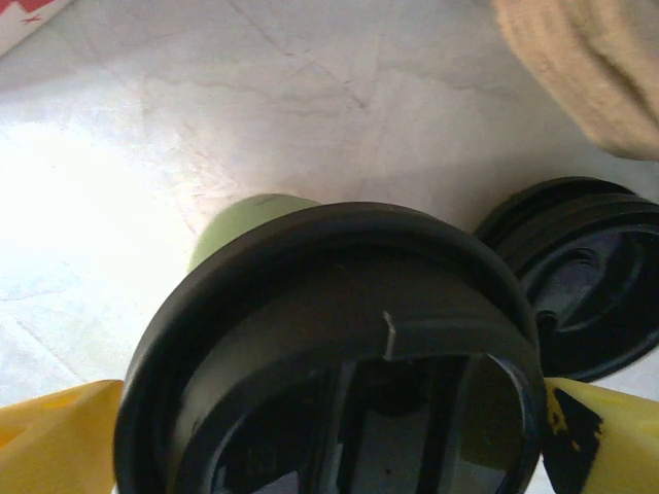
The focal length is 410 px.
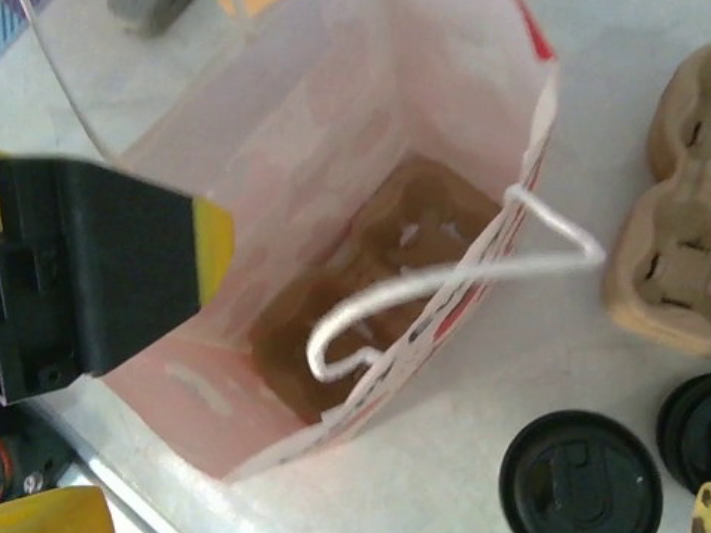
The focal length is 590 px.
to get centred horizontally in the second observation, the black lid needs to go left.
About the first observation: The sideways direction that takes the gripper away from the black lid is left.
